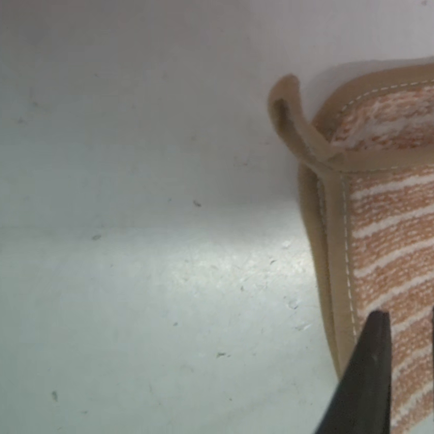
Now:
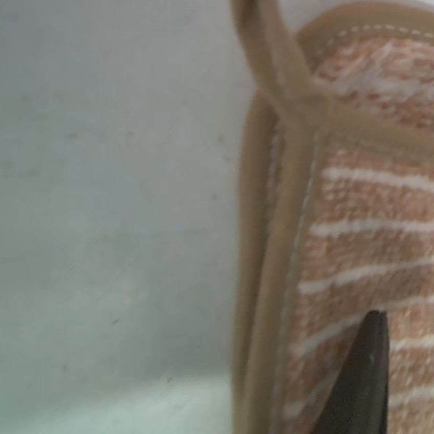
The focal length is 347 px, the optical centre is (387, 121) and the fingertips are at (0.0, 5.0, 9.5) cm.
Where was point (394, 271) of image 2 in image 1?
[419, 249]
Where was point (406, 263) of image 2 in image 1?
[426, 240]
